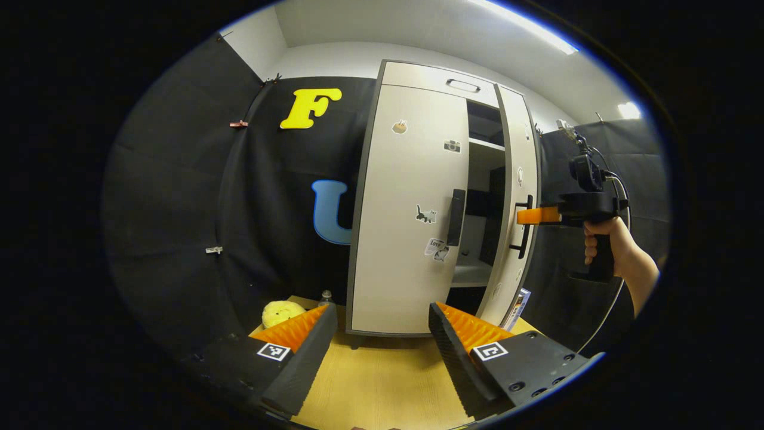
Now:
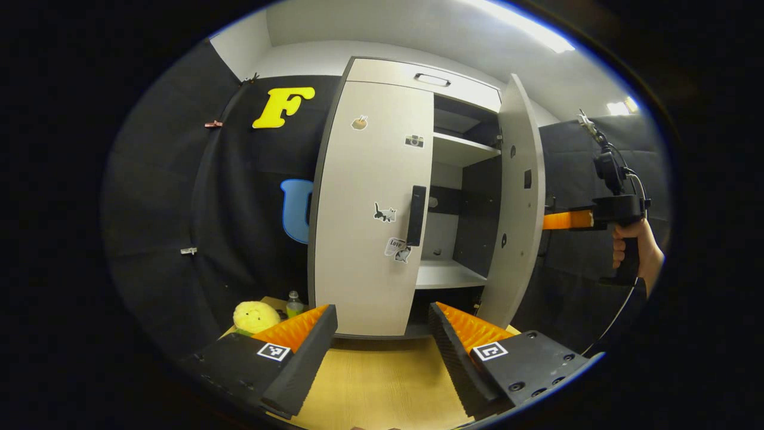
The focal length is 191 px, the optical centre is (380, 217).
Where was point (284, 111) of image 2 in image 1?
[312, 112]
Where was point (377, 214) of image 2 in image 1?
[419, 215]
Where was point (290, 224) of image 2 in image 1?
[322, 225]
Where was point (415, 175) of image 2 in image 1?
[454, 179]
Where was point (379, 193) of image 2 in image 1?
[420, 195]
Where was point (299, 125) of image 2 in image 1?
[328, 126]
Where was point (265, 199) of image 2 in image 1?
[296, 200]
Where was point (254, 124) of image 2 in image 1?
[282, 124]
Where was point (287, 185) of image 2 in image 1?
[319, 186]
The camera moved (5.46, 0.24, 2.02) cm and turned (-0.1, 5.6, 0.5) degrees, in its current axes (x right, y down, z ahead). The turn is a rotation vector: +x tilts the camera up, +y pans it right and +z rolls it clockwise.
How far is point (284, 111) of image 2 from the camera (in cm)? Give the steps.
Same point in image 1: (312, 112)
Lens distortion: too large to triangulate
Estimated depth ≈ 71.3 cm
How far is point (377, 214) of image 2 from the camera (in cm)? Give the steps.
Same point in image 1: (419, 215)
Lens distortion: small
With the camera's turn undone = (419, 215) rotated by (0.1, -5.6, -0.5) degrees = (400, 214)
Parallax in x = 400 − 377 = 23 px
Pixels from centre = 400 − 380 = 20 px
Depth = (focal length × move right − pixels from centre × move ahead) ÷ parallax = (191 × 5.46 − 20 × 2.02) ÷ 23 = (1042.86 − 40.4) ÷ 23 = 1002.46 ÷ 23 = 43.6 cm
